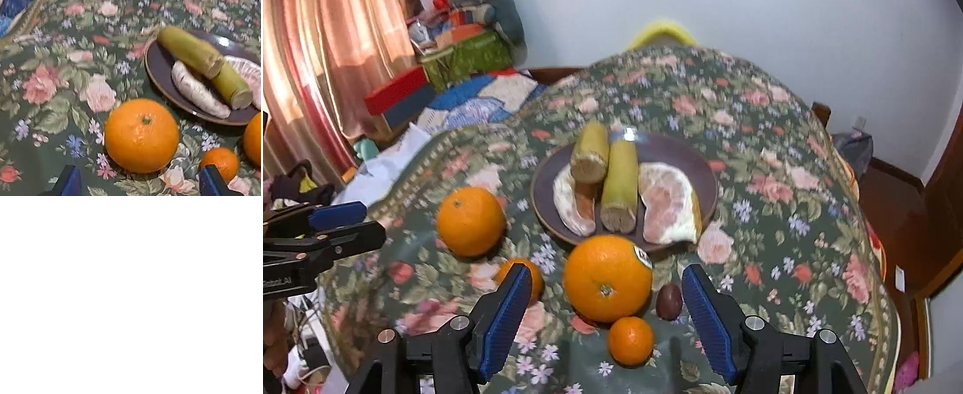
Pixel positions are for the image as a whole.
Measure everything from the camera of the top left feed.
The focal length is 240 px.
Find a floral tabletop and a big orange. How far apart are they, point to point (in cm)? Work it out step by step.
Floral tabletop: at (17, 99), depth ≈ 24.6 cm
Big orange: at (142, 135), depth ≈ 19.0 cm
Gap across the image ≈ 14.5 cm
Depth gap = 24.6 - 19.0 = 5.6 cm
Distance = √(gap across the image² + depth gap²) = √(14.5² + 5.6²) = 15.5 cm
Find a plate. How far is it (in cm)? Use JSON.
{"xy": [160, 64], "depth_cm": 31.5}
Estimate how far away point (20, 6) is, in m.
0.75
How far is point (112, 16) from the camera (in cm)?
44.3
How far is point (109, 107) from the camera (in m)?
0.26
